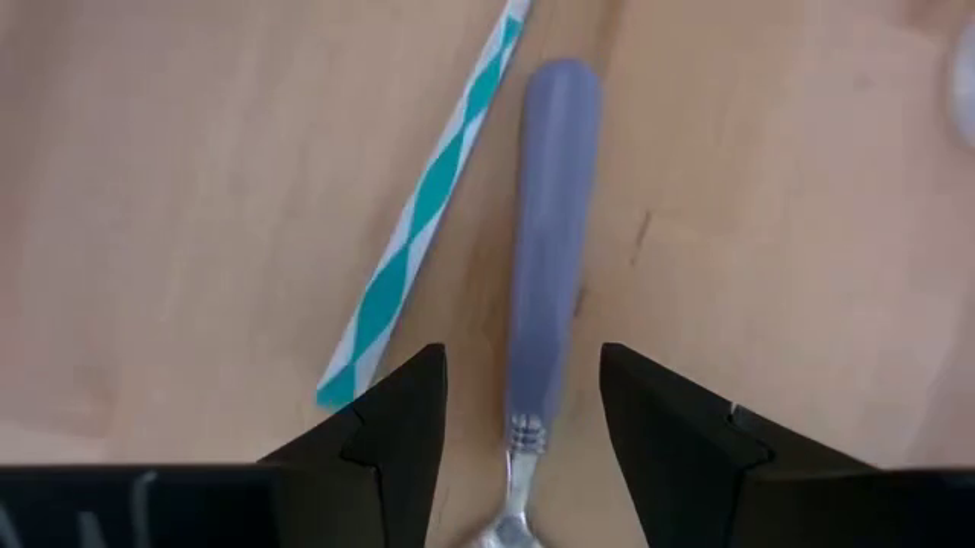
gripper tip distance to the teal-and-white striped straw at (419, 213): 2 inches
